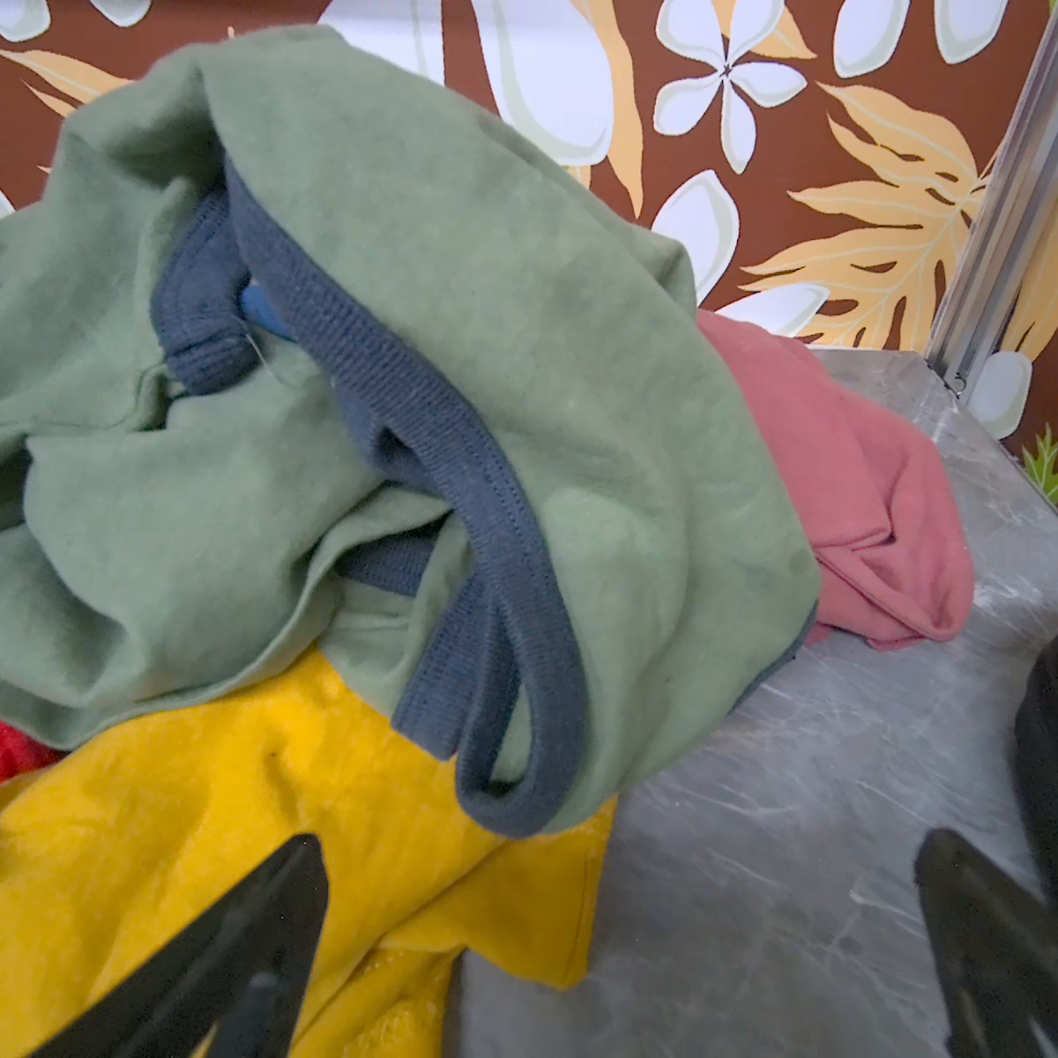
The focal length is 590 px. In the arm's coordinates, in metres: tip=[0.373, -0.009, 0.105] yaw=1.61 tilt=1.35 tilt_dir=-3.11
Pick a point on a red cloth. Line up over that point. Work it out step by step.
Red cloth: pixel (862, 472)
Going straight down, the gripper lands at: (599, 1035)
Error right in the image ≈ 0.105 m
Error up in the image ≈ 0.159 m
Image right, in the arm's axes = (cos(yaw), sin(yaw)) = (cos(1.61), sin(1.61)) = (-0.039, 0.999)
Image up, in the arm's axes = (-sin(yaw), cos(yaw)) = (-0.999, -0.039)
Move = error right · image right + error up · image up = 0.105 · (-0.039, 0.999) + 0.159 · (-0.999, -0.039) = (-0.163, 0.099) m
Target = tip + move = (0.373, -0.009) + (-0.163, 0.099) = (0.210, 0.090) m
Length of the move = √((-0.163)² + 0.099²) = 0.191 m
Lined up to begin with (within 0.02 m)? 0.191 ≥ 0.02, so no
